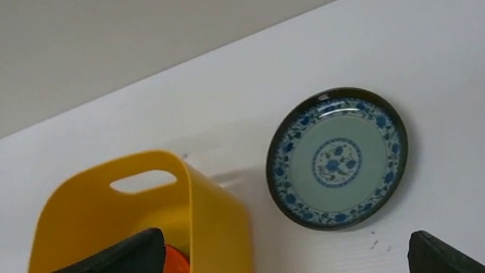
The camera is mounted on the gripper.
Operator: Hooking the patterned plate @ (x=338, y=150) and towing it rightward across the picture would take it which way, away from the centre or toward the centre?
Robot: Away from the centre
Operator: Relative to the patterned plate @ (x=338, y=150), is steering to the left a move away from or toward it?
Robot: Away from
